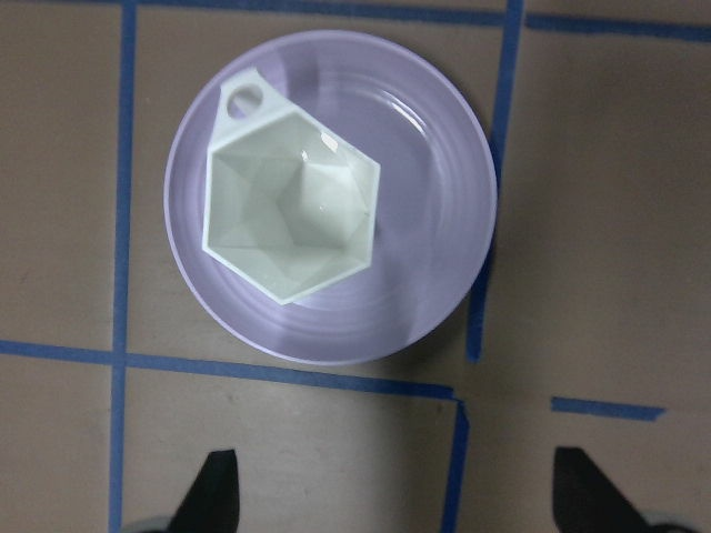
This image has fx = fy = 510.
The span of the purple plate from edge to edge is 19.8 centimetres.
